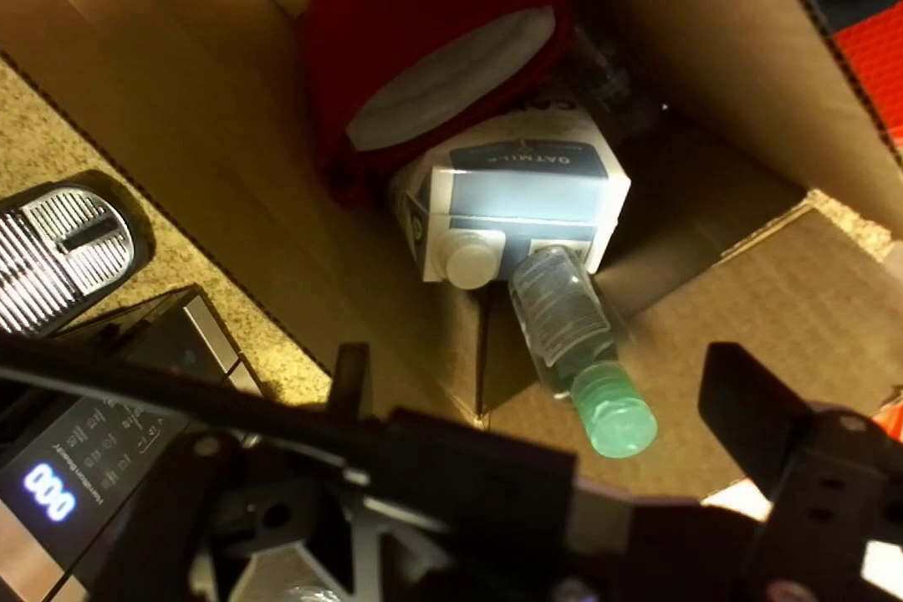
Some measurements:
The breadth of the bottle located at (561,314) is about 32mm.
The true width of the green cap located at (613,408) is 21mm.
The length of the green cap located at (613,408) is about 33mm.
